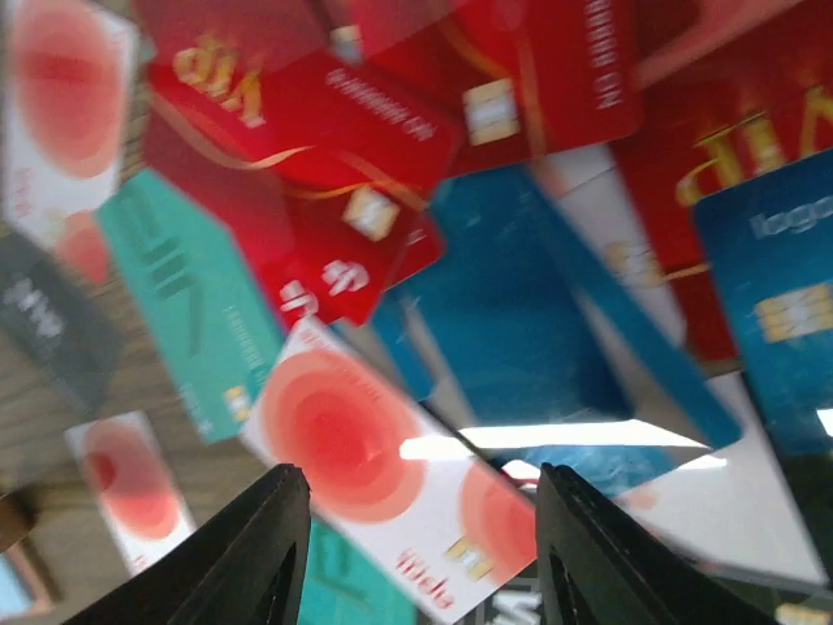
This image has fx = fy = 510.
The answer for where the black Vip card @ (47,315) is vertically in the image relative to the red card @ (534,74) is down.
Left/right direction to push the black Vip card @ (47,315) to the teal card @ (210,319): right.
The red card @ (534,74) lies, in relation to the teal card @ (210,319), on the right side of it in the image.
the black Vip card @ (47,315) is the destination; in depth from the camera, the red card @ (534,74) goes farther
